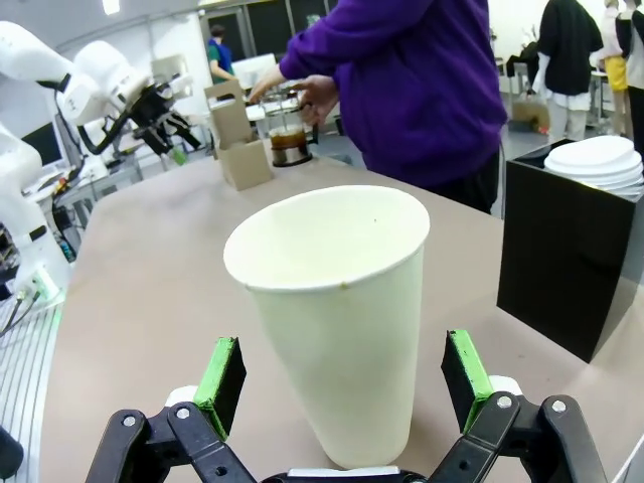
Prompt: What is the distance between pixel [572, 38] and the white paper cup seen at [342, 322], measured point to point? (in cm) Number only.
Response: 266.5

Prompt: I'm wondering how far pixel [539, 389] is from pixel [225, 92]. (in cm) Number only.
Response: 76.8

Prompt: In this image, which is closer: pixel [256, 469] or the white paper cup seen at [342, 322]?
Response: white paper cup seen at [342, 322]

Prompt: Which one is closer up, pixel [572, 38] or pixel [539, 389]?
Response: pixel [539, 389]

